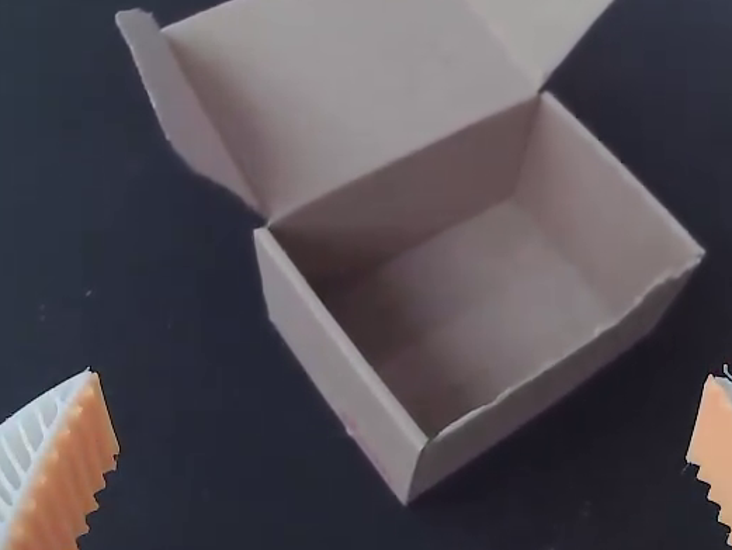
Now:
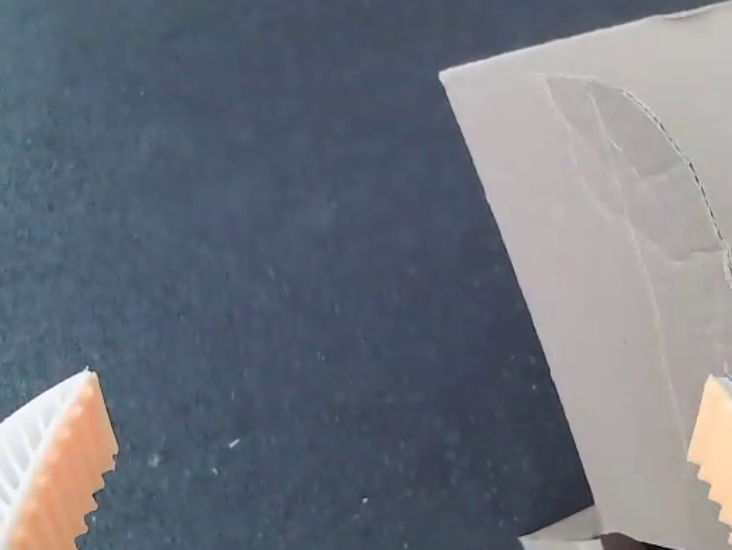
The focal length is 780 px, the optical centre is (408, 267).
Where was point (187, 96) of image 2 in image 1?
[53, 124]
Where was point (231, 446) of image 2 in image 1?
[87, 297]
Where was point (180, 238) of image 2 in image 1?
[53, 195]
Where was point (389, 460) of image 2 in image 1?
[182, 287]
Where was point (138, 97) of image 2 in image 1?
[25, 130]
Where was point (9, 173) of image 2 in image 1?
out of view
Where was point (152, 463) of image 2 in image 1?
[41, 317]
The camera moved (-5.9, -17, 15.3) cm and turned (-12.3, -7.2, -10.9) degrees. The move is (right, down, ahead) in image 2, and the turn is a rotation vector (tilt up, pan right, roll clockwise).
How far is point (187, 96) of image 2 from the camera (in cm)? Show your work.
In image 1: (53, 124)
Lens distortion: too large to triangulate
Depth by eye ≈ 32.4 cm
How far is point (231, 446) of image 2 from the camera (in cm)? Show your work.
In image 1: (87, 297)
Lens distortion: too large to triangulate
Depth by eye ≈ 27.4 cm
